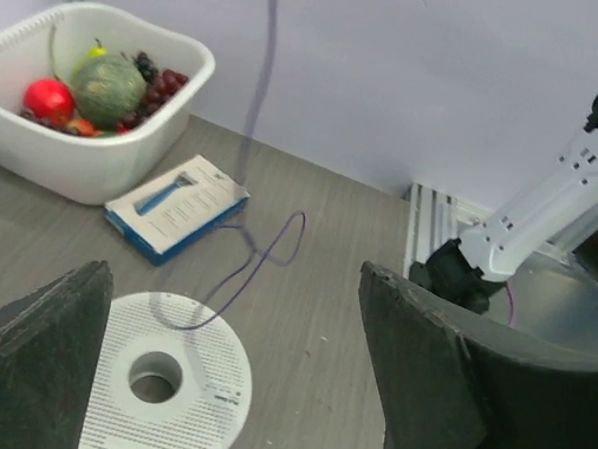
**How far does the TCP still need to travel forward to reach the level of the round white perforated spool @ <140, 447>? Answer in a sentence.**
Along where the gripper points, the separation between its tips and the round white perforated spool @ <140, 447> is 2.4 cm.

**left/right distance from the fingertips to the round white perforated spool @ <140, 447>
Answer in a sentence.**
The lateral shift required before the jaws line up with the round white perforated spool @ <140, 447> is 9.2 cm left.

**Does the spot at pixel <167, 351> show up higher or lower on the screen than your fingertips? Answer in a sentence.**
The spot at pixel <167, 351> is lower in the image.

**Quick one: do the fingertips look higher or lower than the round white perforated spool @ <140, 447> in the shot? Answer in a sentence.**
The fingertips are higher in the shot.

